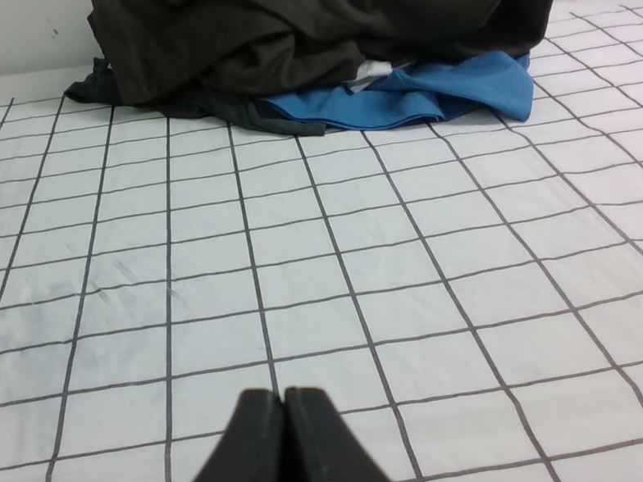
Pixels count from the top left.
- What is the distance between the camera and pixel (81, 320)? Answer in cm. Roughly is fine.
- 39 cm
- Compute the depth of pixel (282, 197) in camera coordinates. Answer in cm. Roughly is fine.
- 48 cm
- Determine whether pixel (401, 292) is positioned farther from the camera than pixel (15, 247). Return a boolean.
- false
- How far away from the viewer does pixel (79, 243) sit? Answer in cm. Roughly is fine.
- 45 cm
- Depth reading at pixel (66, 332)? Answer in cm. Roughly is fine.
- 38 cm
